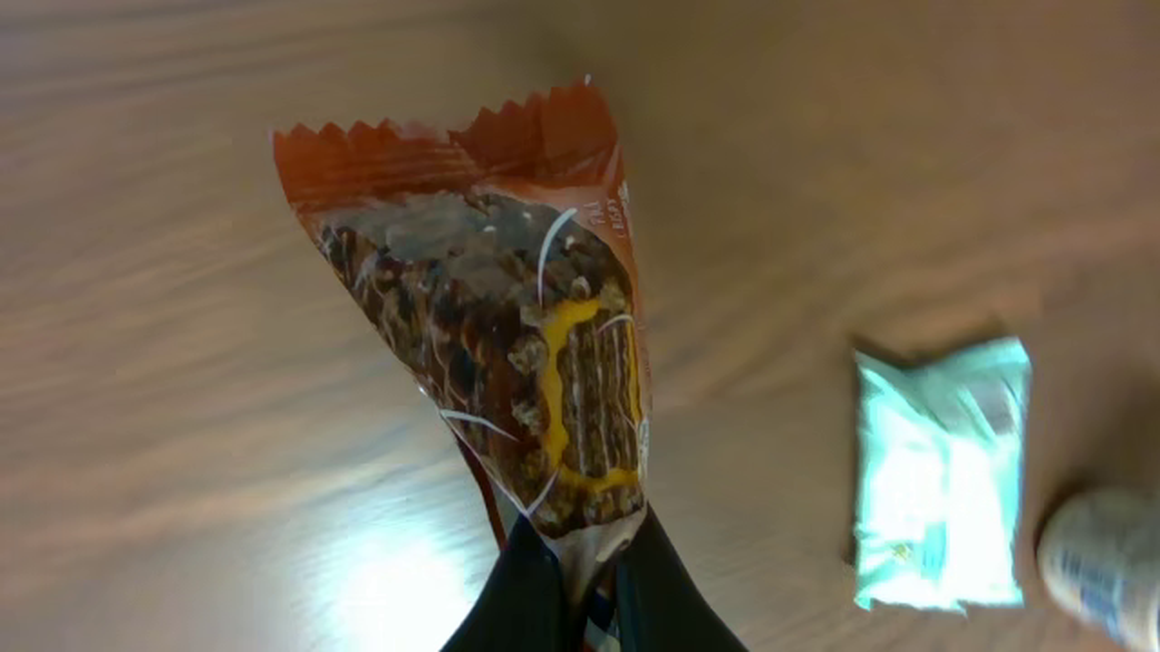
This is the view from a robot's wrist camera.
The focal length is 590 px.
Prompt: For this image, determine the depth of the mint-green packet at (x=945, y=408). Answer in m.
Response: 0.274 meters

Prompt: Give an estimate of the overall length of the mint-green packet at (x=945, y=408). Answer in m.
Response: 0.125 meters

